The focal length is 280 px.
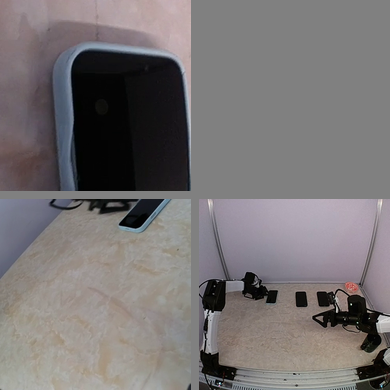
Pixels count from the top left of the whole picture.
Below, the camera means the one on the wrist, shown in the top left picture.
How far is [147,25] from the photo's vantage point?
5.95 inches

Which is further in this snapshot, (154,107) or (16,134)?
(154,107)

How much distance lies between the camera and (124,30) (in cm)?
14.0

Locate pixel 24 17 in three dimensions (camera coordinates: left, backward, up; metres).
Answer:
(0.029, -0.109, 0.033)

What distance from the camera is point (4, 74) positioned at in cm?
10.2

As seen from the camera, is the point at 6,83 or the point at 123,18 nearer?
the point at 6,83

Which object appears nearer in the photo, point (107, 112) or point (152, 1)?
point (107, 112)

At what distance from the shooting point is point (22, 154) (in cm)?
10.3

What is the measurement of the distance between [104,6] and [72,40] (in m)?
0.028

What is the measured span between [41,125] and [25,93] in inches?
0.55

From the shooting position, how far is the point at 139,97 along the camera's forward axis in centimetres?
12.4

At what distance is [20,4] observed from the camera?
109 millimetres

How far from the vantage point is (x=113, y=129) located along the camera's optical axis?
11.5 cm

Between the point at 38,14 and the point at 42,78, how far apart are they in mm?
28

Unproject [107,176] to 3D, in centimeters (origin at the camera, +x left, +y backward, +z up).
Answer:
(-0.5, -11.1, -3.4)

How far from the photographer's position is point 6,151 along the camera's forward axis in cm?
9.9

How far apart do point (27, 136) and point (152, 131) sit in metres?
0.058
